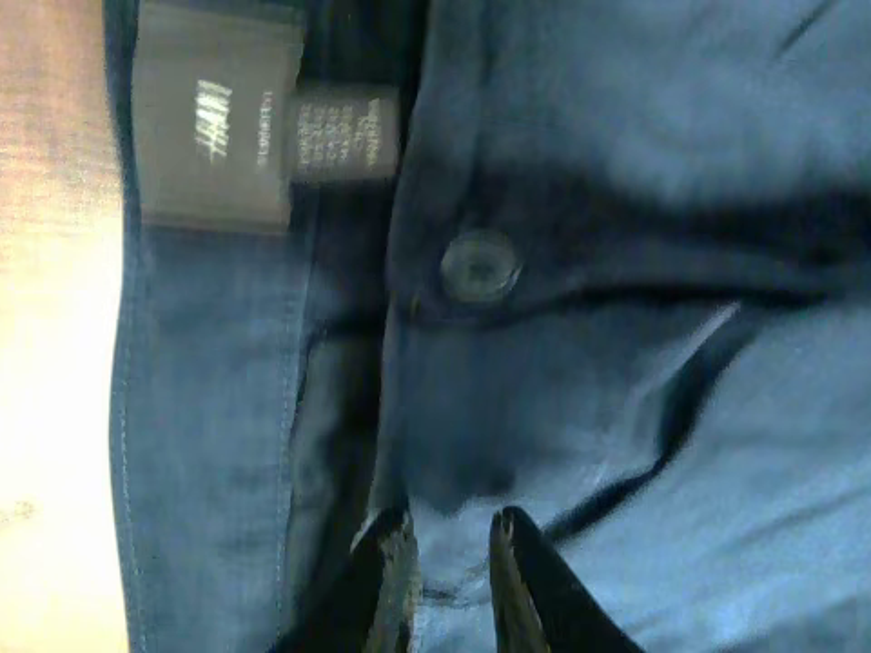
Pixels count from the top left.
For the fingertips to be even with the cloth near (730,387), the arm must advance 6.5 cm.
Measured left/right from the fingertips, the cloth near (730,387) sits 7.5 cm right.
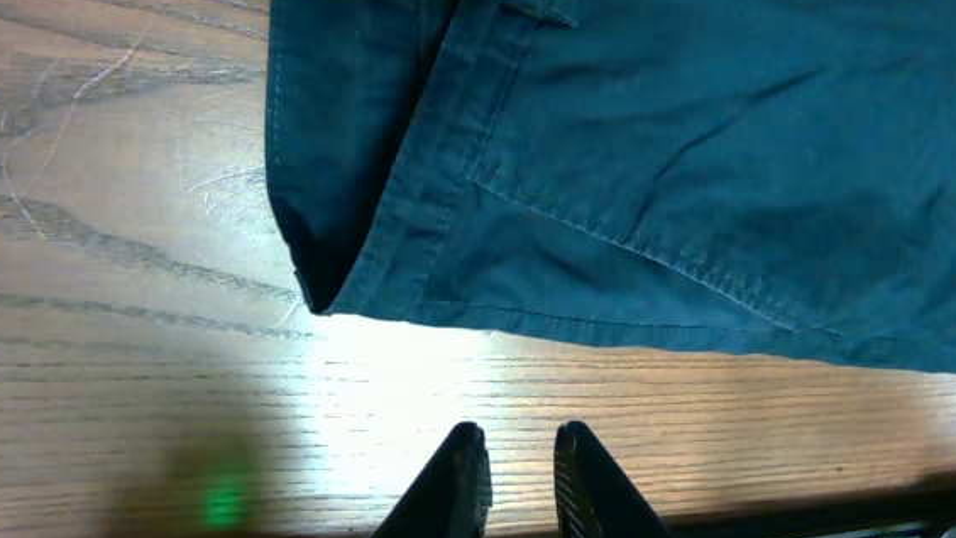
For the fingertips to be even with the navy cloth near (670,149), the arm must advance 11.4 cm.
Measured left/right from the fingertips, the navy cloth near (670,149) sits 5.1 cm right.
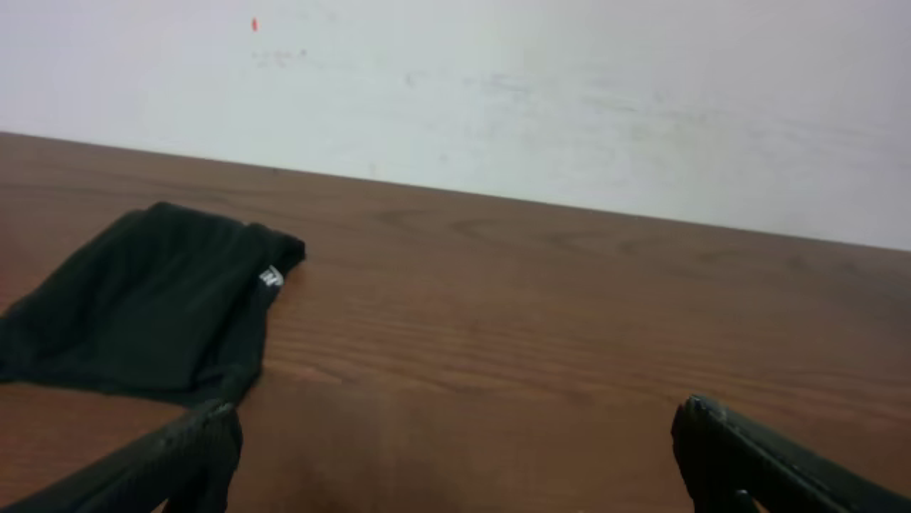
For the fingertips to be even with the black garment near (140,322), the arm must advance 18.0 cm.
Measured left/right from the fingertips, the black garment near (140,322) sits 20.9 cm left.
